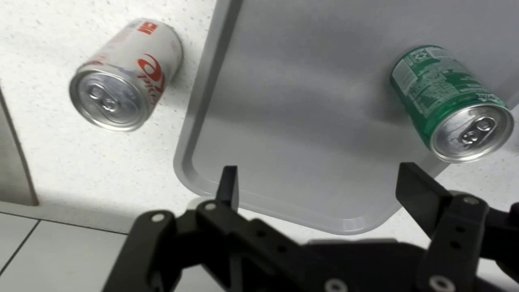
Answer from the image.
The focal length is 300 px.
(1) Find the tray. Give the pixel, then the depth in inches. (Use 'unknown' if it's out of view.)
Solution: x=300, y=105, 12.7 inches
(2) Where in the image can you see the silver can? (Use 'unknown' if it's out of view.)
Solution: x=129, y=73
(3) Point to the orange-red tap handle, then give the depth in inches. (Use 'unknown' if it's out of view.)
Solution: unknown
